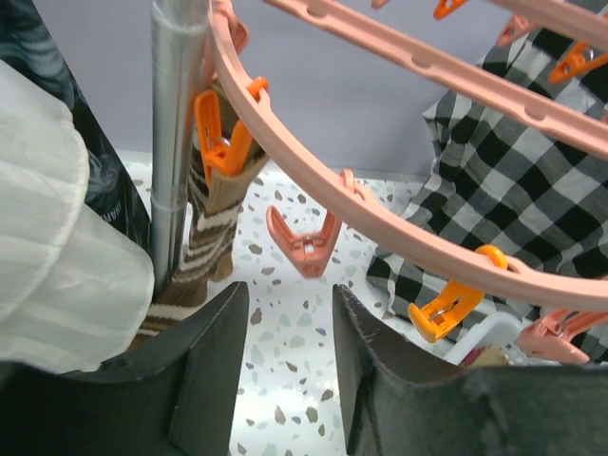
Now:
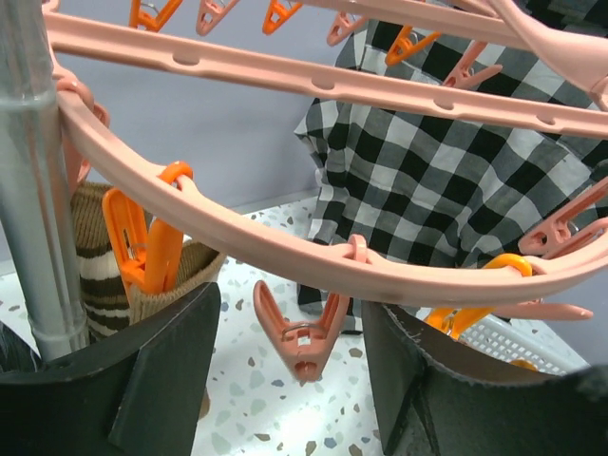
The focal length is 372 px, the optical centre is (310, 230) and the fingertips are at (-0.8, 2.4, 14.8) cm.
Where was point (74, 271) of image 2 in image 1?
[188, 159]
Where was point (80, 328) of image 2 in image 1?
[180, 207]
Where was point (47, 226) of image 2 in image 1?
[177, 121]
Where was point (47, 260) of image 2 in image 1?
[172, 148]
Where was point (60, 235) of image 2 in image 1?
[184, 131]
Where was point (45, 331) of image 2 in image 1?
[158, 199]
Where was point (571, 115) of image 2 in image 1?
out of view
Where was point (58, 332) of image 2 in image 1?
[166, 204]
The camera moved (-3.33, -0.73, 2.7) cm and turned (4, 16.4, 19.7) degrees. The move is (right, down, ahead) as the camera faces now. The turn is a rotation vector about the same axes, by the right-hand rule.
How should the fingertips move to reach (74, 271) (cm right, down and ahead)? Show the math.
Match in image 1: (188, 159)
Lens distortion: small
Corrected for the turn = (188, 159) rotated by (-4, -16.4, -19.7) degrees = (41, 248)
Shift in x = 41 − 74 = -33 px
Pixels from centre = 41 − 310 = -269 px
Depth = (focal length × move right − pixels from centre × move ahead) ÷ shift = (372 × (-3.33) − (-269) × 2.7) ÷ (-33) = (-1238.76 − (-726.3)) ÷ (-33) = -512.46 ÷ (-33) = 15.5 cm
Right of the camera = (x − centre x) × depth ÷ focal length = (74 − 310) × 15.5 ÷ 372 = -9.8 cm
Down from the camera = (y − centre y) × depth ÷ focal length = (271 − 230) × 15.5 ÷ 372 = 1.7 cm
Offset = (right, down, depth) − fingertips = (-9.8, 1.7, 15.5) − (-0.8, 2.4, 14.8) = (-9.0, -0.7, 0.7) cm
Would closing now pinch that exact spot? no
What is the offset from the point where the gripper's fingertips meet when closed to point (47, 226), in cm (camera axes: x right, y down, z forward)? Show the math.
Match in image 1: (177, 121)
Lens distortion: small
Corrected for the turn = (177, 121) rotated by (-4, -16.4, -19.7) degrees = (13, 211)
Shift in x = 13 − 47 = -34 px
Pixels from centre = 13 − 310 = -297 px
Depth = (focal length × move right − pixels from centre × move ahead) ÷ shift = (372 × (-3.33) − (-297) × 2.7) ÷ (-34) = (-1238.76 − (-801.9)) ÷ (-34) = -436.86 ÷ (-34) = 12.8 cm
Right of the camera = (x − centre x) × depth ÷ focal length = (47 − 310) × 12.8 ÷ 372 = -9.0 cm
Down from the camera = (y − centre y) × depth ÷ focal length = (226 − 230) × 12.8 ÷ 372 = -0.1 cm
Offset = (right, down, depth) − fingertips = (-9.0, -0.1, 12.8) − (-0.8, 2.4, 14.8) = (-8.2, -2.5, -2.0) cm
Would closing now pinch that exact spot? no
